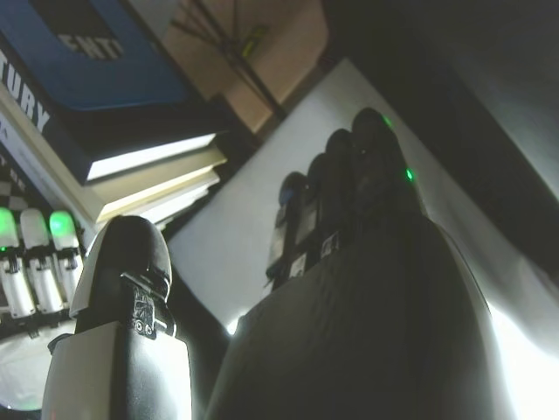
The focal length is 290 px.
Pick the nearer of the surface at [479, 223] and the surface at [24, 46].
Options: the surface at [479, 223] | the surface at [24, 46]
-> the surface at [24, 46]
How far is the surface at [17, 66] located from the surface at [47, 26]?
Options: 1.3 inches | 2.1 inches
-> 2.1 inches
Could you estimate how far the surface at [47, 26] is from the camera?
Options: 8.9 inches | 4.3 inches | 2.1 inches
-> 8.9 inches
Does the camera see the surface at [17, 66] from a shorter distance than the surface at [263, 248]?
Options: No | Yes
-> Yes
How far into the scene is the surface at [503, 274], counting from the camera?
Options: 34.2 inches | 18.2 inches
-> 18.2 inches
